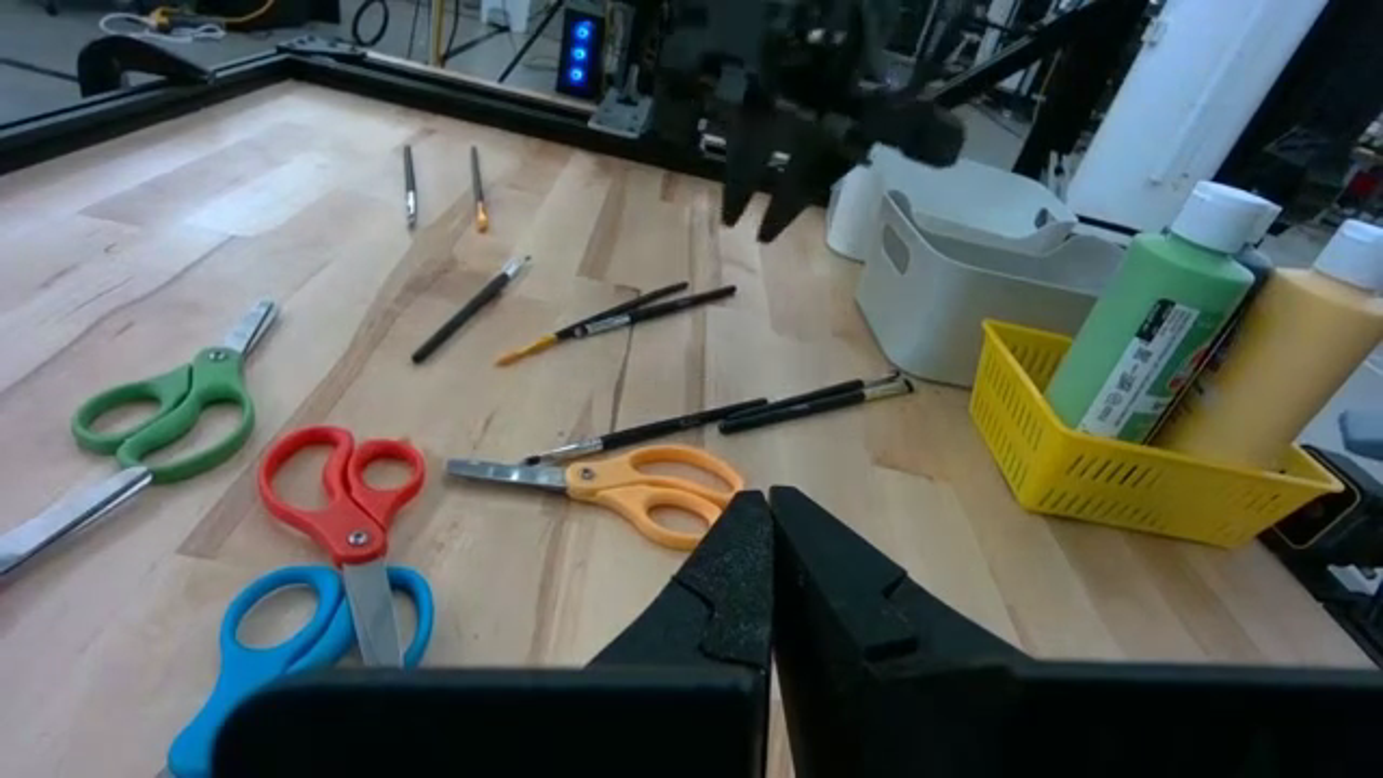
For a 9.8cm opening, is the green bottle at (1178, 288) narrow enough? yes
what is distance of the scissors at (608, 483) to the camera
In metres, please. 0.29
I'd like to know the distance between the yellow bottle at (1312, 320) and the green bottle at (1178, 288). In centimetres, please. 6
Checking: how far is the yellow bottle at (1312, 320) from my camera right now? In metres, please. 0.30
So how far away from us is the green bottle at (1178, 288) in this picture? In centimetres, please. 30
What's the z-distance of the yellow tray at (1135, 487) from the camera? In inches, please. 13
